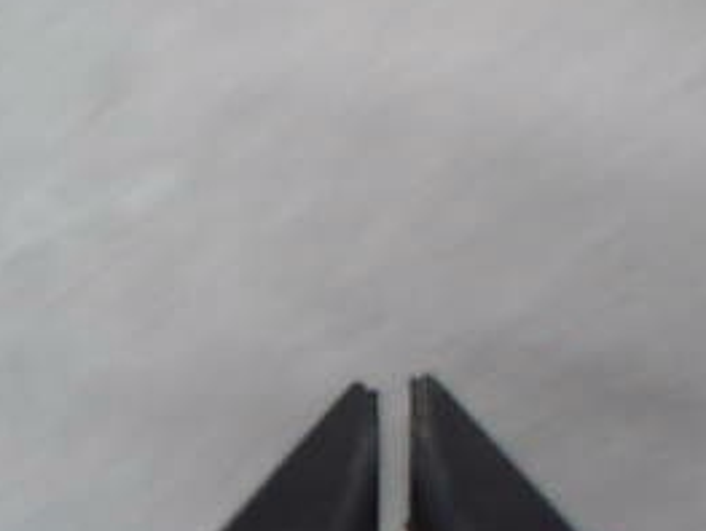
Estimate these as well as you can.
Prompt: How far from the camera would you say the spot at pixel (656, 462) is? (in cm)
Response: 32.6cm.

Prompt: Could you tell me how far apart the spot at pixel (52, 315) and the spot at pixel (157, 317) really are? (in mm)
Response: 30mm.

